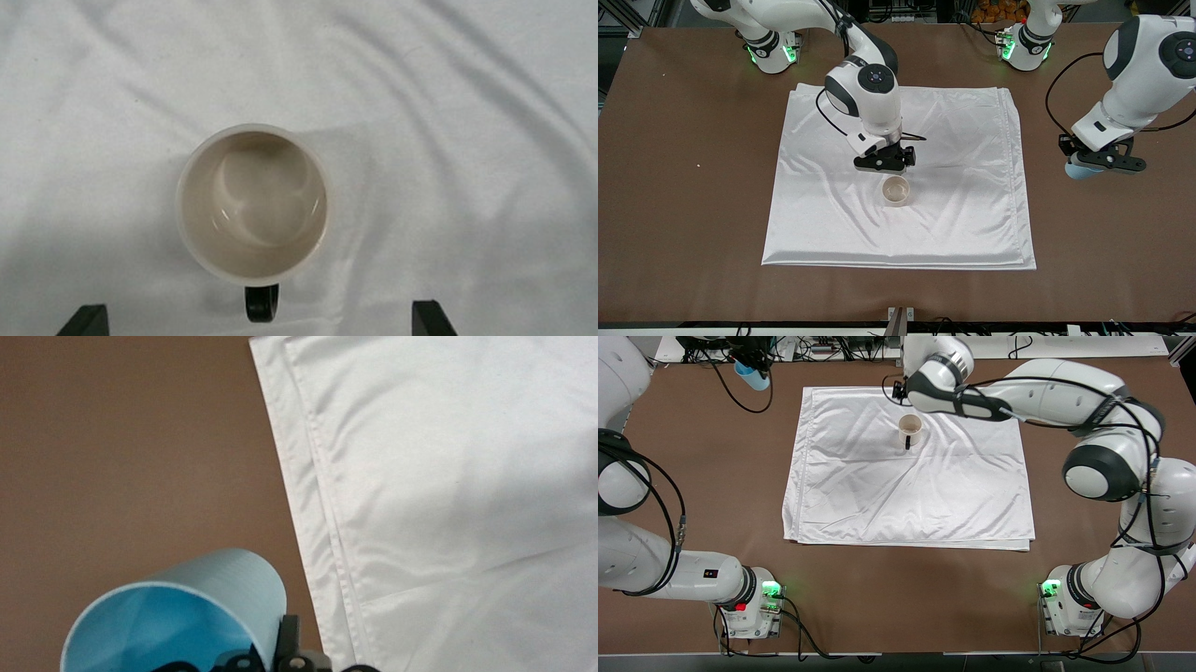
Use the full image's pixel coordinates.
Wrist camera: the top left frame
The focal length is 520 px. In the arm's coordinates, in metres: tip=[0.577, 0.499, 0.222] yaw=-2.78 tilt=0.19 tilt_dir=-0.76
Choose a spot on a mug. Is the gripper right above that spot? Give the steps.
Mug: at (254, 203)
Going straight down, the gripper lands at: (304, 219)
Error right in the picture ≈ -0.036 m
Error up in the picture ≈ 0.012 m
Picture right, in the arm's axes = (cos(yaw), sin(yaw)) = (cos(-2.78), sin(-2.78)) = (-0.935, -0.354)
Picture up, in the arm's axes = (-sin(yaw), cos(yaw)) = (0.354, -0.935)
Move = error right × picture right + error up × picture up = -0.036 × (-0.935, -0.354) + 0.012 × (0.354, -0.935) = (0.038, 0.002) m
Target = tip + move = (0.577, 0.499) + (0.038, 0.002) = (0.615, 0.501) m
Length of the move = √(0.038² + 0.002²) = 0.038 m
Lined up (within 0.02 m)? 0.038 ≥ 0.02, so no
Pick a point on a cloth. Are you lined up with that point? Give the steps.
Cloth: at (507, 68)
Going straight down, the gripper lands at: (304, 219)
Error right in the picture ≈ 0.152 m
Error up in the picture ≈ 0.109 m
Picture right, in the arm's axes = (cos(yaw), sin(yaw)) = (cos(-2.78), sin(-2.78)) = (-0.935, -0.354)
Picture up, in the arm's axes = (-sin(yaw), cos(yaw)) = (0.354, -0.935)
Move = error right × picture right + error up × picture up = 0.152 × (-0.935, -0.354) + 0.109 × (0.354, -0.935) = (-0.104, -0.156) m
Target = tip + move = (0.577, 0.499) + (-0.104, -0.156) = (0.473, 0.343) m
Length of the move = √((-0.104)² + (-0.156)²) = 0.187 m
Lined up (within 0.02 m)? 0.187 ≥ 0.02, so no
